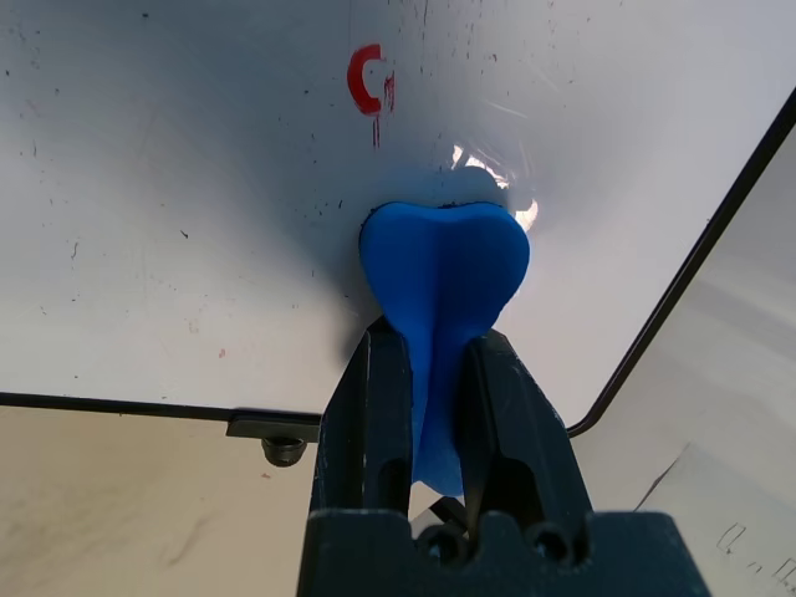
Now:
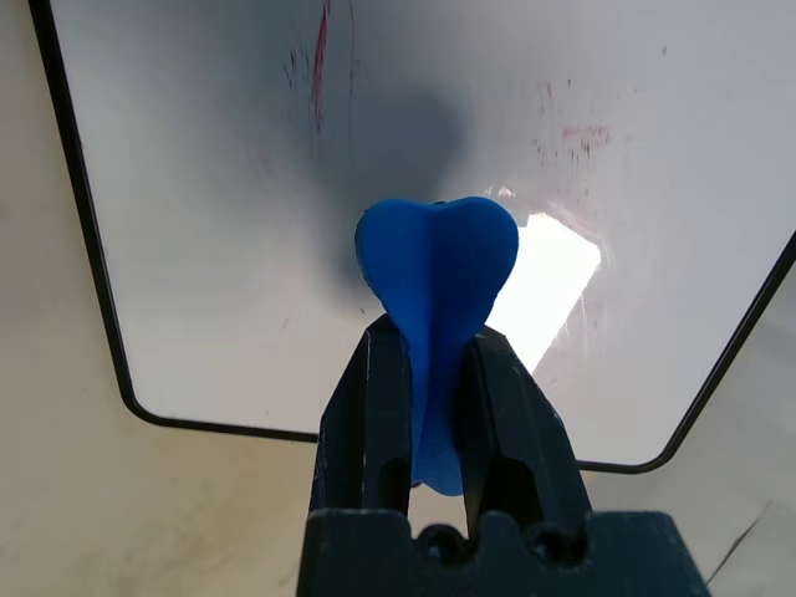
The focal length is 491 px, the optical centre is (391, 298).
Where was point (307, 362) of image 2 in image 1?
[146, 331]
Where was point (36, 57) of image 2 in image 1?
out of view
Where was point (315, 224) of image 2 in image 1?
[118, 123]
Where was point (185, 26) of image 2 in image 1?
out of view
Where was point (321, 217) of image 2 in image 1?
[125, 111]
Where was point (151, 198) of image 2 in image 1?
out of view
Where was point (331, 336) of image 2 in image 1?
[173, 294]
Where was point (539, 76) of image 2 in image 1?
out of view
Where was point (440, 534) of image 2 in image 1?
on the gripper
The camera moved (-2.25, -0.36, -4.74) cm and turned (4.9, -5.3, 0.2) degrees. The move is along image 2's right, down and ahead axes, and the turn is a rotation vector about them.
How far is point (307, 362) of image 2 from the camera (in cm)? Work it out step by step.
Same point in image 1: (146, 331)
Lens distortion: small
With the camera's turn undone = (146, 331) rotated by (-4.9, 5.3, -0.2) degrees = (199, 372)
Shift in x = 199 − 307 = -108 px
Pixels from centre = 199 − 391 = -192 px
Depth = (focal length × move right − pixels from centre × move ahead) / shift = (491 × (-2.25) − (-192) × (-4.74)) / (-108) = (-1104.75 − 910.08) / (-108) = -2014.83 / (-108) = 18.7 cm
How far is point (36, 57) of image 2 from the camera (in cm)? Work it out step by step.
Same point in image 1: out of view, so can't triangulate
Depth ≈ 12.9 cm
